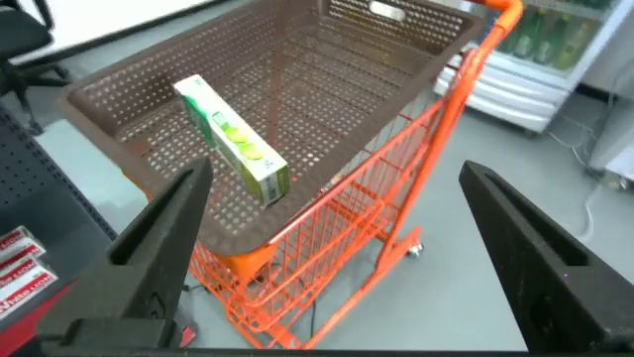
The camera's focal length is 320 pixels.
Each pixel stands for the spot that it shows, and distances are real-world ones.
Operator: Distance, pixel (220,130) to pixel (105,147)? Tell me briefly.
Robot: Around 12.4 cm.
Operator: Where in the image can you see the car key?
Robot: I don't see any car key in this image.
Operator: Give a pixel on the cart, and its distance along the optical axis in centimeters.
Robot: (396,59), 58.5 cm
